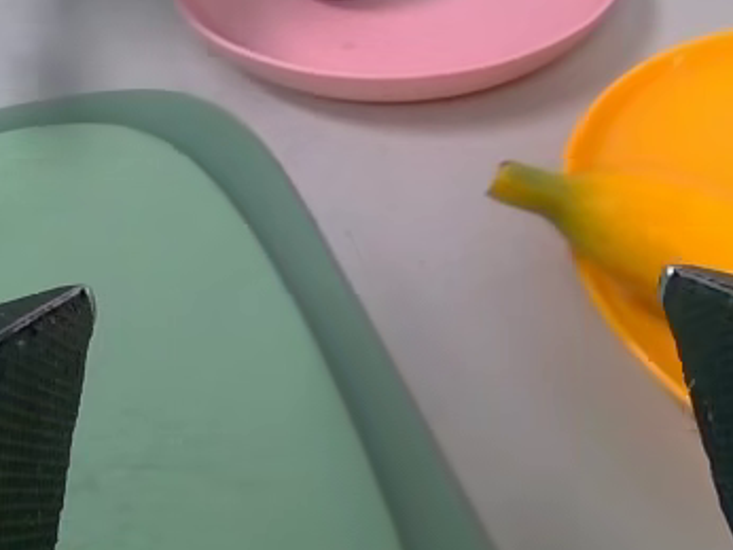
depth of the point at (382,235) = 0.274 metres
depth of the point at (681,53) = 0.316 metres
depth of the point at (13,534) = 0.073 metres
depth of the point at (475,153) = 0.299 metres
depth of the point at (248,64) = 0.320 metres
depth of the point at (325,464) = 0.215 metres
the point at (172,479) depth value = 0.213 metres
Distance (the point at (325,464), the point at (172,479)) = 0.039 metres
